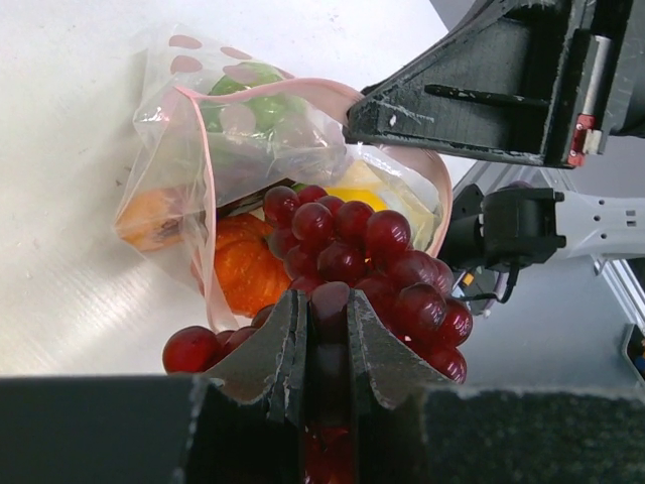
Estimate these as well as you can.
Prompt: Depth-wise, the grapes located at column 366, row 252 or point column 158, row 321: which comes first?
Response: grapes located at column 366, row 252

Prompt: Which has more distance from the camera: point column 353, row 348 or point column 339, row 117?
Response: point column 339, row 117

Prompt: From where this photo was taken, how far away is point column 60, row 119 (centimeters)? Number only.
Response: 36.1

